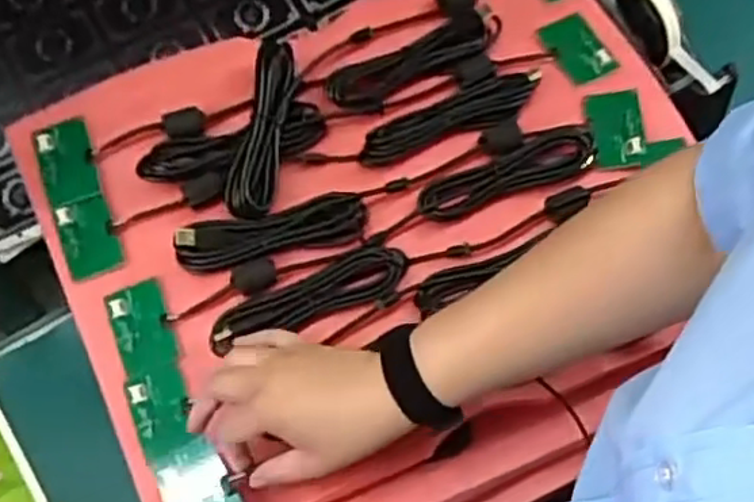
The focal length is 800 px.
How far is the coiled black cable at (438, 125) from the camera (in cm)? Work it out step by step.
Endpoints: (360, 150), (539, 83)
Physical size ≈ 15.5 cm
Size in pixels = √((539 - 360)² + (150 - 83)²) = 191 px
Depth = focal length × physical size / size in pixels = 800 × 15.5 / 191 = 64.9 cm
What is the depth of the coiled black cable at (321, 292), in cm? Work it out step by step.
Endpoints: (212, 329), (409, 264)
Physical size ≈ 15.8 cm
Size in pixels = √((409 - 212)² + (329 - 264)²) = 207 px
Depth = focal length × physical size / size in pixels = 800 × 15.8 / 207 = 61.1 cm
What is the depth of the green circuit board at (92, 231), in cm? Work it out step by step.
Endpoints: (76, 201), (101, 274)
Physical size ≈ 6.1 cm
Size in pixels = √((101 - 76)² + (274 - 201)²) = 77 px
Depth = focal length × physical size / size in pixels = 800 × 6.1 / 77 = 63.4 cm
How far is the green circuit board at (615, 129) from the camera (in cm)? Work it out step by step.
Endpoints: (615, 91), (615, 169)
Physical size ≈ 6.4 cm
Size in pixels = 169 - 91 = 78 px
Depth = focal length × physical size / size in pixels = 800 × 6.4 / 78 = 65.6 cm
